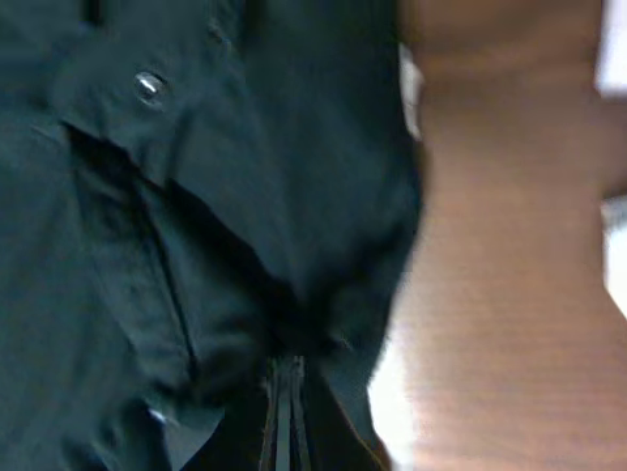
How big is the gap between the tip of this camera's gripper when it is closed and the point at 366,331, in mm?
97

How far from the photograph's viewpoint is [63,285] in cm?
20.7

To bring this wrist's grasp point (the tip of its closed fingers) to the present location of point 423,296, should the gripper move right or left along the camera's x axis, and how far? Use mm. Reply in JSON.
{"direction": "right", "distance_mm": 54}

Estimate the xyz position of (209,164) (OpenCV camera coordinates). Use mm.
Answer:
(-46, -31, 183)

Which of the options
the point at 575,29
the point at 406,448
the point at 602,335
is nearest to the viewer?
the point at 575,29

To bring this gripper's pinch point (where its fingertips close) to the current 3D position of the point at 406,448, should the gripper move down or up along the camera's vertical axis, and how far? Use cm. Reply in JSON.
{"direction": "down", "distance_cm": 6.6}

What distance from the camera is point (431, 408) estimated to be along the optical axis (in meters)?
0.197

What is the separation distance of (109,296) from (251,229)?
0.081 metres

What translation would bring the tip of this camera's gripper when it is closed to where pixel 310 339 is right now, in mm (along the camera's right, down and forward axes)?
(5, 11, 93)

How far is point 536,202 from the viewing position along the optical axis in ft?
0.558

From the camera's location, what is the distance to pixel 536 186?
169 millimetres

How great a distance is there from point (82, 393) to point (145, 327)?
62 millimetres

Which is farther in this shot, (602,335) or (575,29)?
(602,335)

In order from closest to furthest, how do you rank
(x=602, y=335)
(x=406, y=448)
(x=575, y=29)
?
(x=575, y=29) → (x=602, y=335) → (x=406, y=448)

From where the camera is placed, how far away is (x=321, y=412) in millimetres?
67

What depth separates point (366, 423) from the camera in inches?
8.00

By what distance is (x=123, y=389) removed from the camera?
211 mm

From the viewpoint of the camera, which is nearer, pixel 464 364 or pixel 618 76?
pixel 618 76

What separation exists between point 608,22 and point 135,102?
0.183 m

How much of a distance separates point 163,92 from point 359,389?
15.8cm

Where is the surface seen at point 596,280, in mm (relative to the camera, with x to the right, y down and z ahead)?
(111, 18, 173)

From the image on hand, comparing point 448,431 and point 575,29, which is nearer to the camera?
point 575,29

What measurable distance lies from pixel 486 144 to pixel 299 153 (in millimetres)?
73

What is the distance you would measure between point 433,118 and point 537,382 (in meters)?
0.120

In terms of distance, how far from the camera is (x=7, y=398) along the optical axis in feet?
0.733

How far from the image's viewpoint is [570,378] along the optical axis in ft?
0.604

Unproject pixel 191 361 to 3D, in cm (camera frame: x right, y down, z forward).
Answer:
(-5.6, 5.8, 19.1)
